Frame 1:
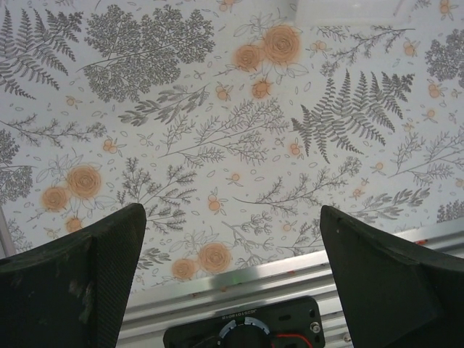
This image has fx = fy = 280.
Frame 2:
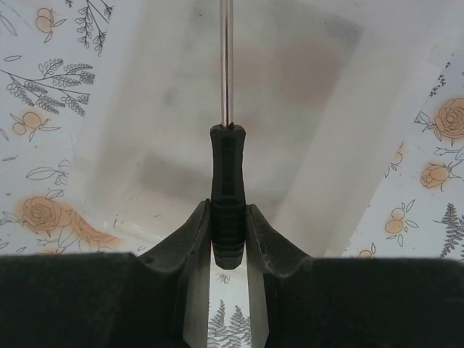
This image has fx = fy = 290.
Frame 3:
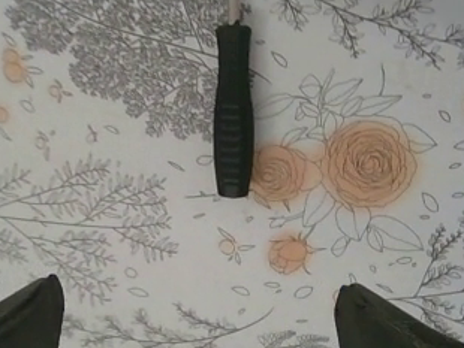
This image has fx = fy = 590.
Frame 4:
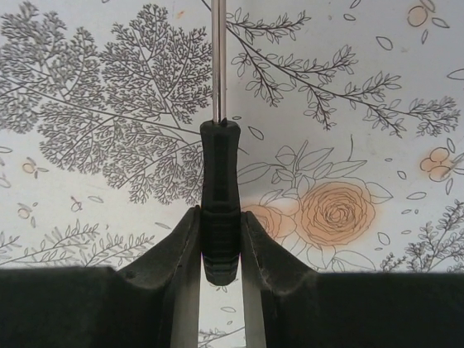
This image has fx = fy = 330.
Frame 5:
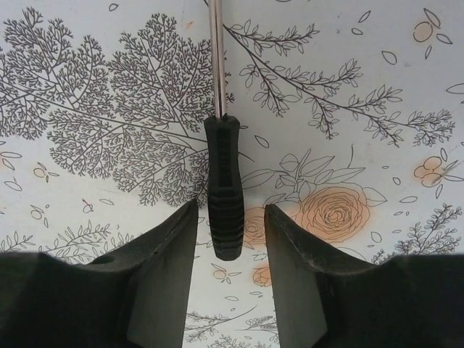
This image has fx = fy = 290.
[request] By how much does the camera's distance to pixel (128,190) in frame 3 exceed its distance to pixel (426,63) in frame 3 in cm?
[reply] approx. 4.9 centimetres
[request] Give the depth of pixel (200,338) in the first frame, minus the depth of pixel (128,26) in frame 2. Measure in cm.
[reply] 18.3 centimetres
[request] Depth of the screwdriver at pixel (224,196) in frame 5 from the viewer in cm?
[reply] approx. 13.0 centimetres
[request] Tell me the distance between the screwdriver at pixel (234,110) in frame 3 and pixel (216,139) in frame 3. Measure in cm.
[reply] approx. 1.5 centimetres
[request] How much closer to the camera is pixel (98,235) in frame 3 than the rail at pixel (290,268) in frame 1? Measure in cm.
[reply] 5.5 centimetres
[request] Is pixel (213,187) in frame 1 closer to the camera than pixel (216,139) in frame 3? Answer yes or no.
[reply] no
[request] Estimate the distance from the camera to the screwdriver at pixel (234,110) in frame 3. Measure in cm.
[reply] approx. 25.5 centimetres
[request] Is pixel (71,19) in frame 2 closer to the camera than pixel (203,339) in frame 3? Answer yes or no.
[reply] yes
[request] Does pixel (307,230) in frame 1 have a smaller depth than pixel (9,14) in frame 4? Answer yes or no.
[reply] no
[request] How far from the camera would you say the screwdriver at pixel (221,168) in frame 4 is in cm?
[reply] approx. 12.5 centimetres
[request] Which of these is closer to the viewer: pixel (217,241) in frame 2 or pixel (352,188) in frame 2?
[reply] pixel (217,241) in frame 2
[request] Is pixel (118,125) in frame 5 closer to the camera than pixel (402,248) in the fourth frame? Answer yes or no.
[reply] yes
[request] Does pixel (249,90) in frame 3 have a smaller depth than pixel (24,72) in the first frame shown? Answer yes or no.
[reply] yes
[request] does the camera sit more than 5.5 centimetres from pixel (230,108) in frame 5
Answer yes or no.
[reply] yes
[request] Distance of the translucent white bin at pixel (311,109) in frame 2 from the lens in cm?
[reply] approx. 18.3 centimetres
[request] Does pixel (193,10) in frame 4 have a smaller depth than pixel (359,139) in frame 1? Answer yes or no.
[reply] yes
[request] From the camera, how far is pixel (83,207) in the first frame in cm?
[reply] approx. 33.9 centimetres
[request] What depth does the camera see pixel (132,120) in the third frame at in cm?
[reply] approx. 28.4 centimetres
